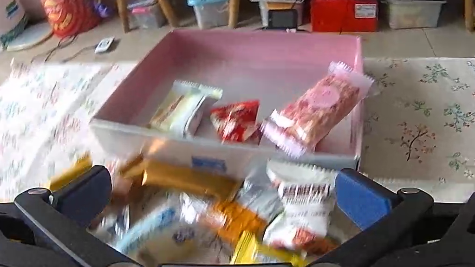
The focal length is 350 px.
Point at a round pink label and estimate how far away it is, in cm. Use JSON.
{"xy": [322, 97], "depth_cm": 27.2}
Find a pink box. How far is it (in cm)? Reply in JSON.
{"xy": [267, 66], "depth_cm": 43.5}
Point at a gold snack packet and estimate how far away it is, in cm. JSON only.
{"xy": [154, 173], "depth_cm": 28.7}
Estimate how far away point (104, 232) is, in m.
0.25
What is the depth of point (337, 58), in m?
0.41
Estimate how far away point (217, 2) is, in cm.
120.0
